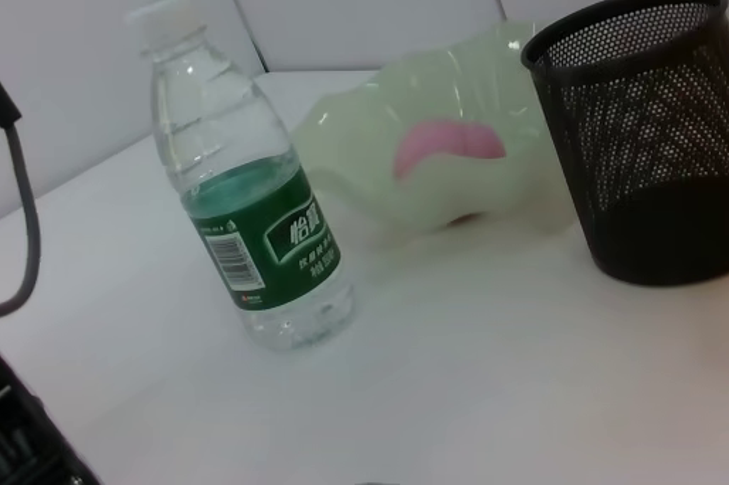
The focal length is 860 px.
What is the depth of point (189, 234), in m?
0.616
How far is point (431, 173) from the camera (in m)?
0.429
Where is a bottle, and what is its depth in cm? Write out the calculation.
Location: (227, 152)
Edges: (152, 2), (320, 339)
Size in the image = √((320 − 152)² + (339 − 2)²) = 377 px
True size ≈ 17.7 cm
Depth = focal length × true size / size in the image = 860 × 17.7 / 377 = 40.4 cm
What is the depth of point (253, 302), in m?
0.411
